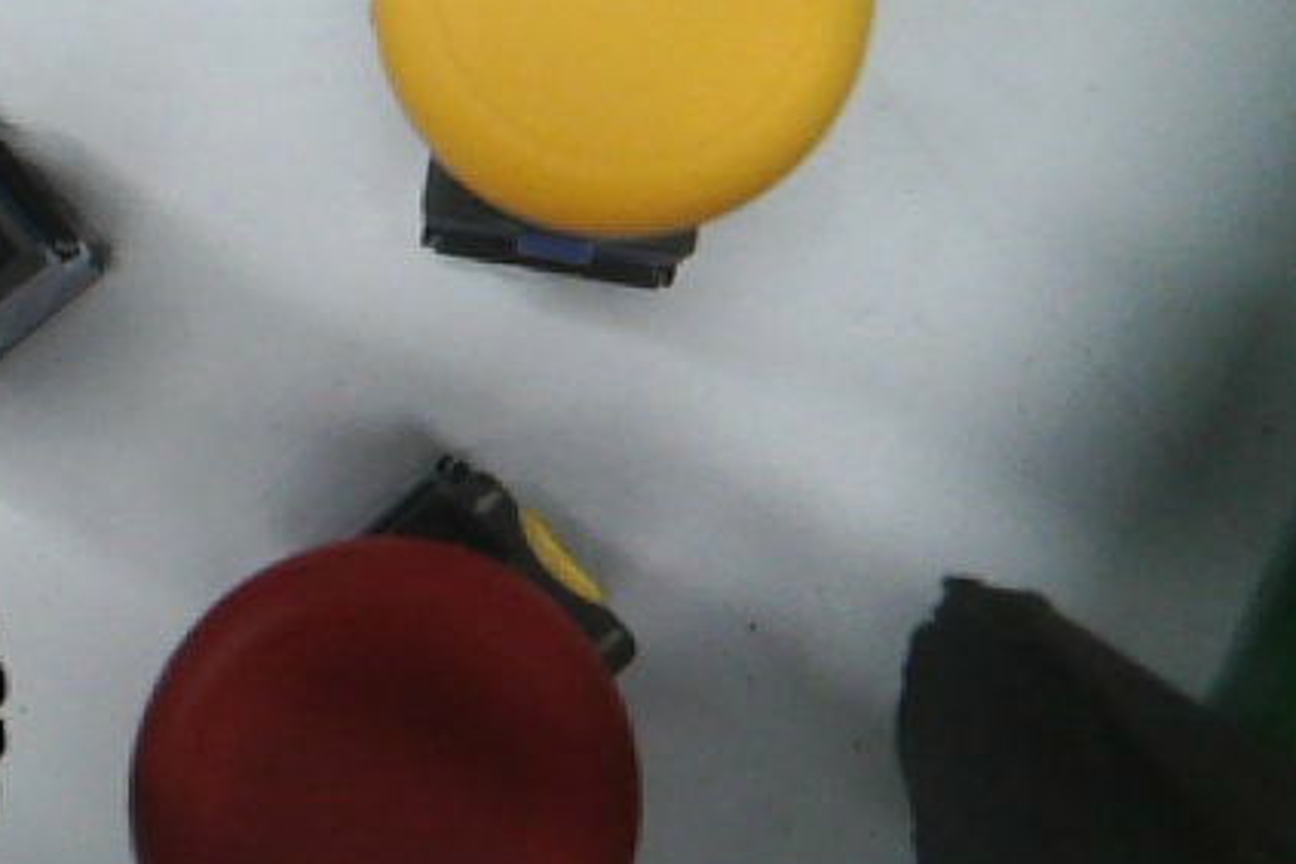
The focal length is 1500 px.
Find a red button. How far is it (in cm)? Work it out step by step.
Location: (387, 755)
Edge pixels: (133, 798), (638, 798)
Apparent size = 638 - 133 = 505 px
Physical size ≈ 3.9 cm
Distance from the camera = focal length · physical size / apparent size = 1500 · 3.9 / 505 = 11.6 cm
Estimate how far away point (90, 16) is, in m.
0.189
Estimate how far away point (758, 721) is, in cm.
18.4
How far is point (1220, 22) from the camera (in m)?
0.186
